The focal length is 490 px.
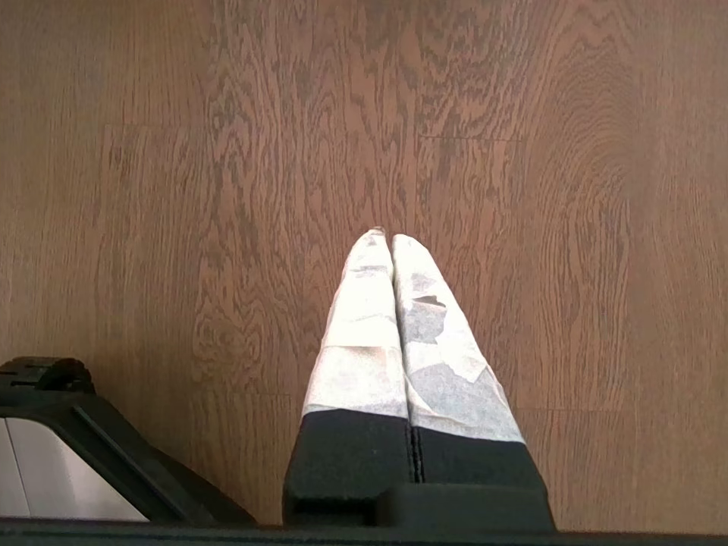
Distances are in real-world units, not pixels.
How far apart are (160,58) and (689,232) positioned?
0.702 metres

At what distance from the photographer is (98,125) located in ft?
1.956

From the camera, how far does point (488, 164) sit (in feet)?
2.025

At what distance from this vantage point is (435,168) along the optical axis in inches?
24.20

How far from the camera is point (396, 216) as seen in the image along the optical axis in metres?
0.612

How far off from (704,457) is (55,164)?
90.1 cm

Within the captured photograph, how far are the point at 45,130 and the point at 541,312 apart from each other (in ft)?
2.170

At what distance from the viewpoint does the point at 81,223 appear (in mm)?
593

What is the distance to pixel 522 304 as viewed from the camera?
0.620 m

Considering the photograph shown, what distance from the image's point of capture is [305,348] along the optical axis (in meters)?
0.605

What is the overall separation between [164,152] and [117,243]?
0.128m

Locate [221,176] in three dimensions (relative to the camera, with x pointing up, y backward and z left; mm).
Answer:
(120, -602, 178)

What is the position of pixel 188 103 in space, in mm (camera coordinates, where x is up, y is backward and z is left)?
(212, -602, 220)

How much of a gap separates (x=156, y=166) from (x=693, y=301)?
0.697 m

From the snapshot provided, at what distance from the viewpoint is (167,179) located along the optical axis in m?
0.599

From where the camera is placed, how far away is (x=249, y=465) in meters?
0.601

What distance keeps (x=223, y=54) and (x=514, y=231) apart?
42.6cm

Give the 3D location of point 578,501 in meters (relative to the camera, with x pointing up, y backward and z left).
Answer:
(-0.290, -0.627, -0.272)
